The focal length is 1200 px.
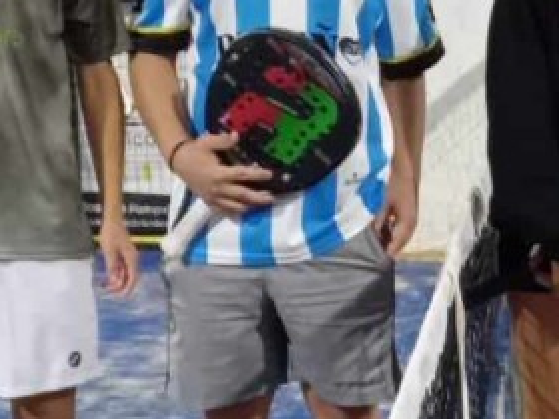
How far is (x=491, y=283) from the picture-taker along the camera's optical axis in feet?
8.03

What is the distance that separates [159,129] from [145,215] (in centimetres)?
330

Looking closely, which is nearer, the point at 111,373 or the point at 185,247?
the point at 185,247

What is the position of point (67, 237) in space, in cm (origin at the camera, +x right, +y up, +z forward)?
(-40, -5, 235)

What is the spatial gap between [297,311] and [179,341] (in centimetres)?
25

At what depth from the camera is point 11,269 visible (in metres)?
2.33

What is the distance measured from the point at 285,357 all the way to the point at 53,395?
0.45 m

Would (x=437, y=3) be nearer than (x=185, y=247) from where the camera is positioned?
No

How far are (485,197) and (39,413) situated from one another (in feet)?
3.83

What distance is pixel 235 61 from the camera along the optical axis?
210 cm

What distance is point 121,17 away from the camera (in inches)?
93.8

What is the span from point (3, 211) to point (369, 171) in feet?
2.25

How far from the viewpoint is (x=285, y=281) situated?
2.26m

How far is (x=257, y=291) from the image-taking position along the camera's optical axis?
2.29 m

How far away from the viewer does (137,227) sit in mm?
5565

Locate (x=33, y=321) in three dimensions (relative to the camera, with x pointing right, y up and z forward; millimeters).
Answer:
(-459, -208, 2338)

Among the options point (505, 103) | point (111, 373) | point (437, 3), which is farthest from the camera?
point (437, 3)

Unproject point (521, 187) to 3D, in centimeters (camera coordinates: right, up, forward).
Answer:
(42, 4, 207)

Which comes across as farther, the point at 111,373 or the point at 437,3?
the point at 437,3

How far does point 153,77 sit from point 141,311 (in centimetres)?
252

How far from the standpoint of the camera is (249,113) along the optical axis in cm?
213

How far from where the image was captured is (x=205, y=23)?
7.32 ft

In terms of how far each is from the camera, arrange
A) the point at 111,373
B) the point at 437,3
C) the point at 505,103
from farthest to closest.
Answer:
the point at 437,3 → the point at 111,373 → the point at 505,103
